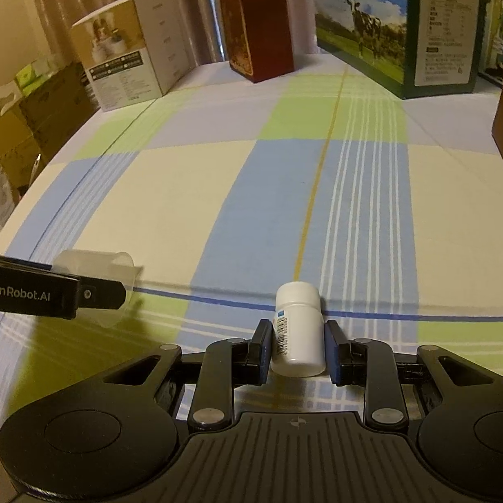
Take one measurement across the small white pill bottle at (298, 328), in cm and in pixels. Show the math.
True size ≈ 4.5 cm
Opposite edges: (298, 281), (298, 377)
Size in pixels = 377 - 281 = 96 px
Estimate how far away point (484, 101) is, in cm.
30.9
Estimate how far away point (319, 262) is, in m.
0.193
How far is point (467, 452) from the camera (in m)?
0.042
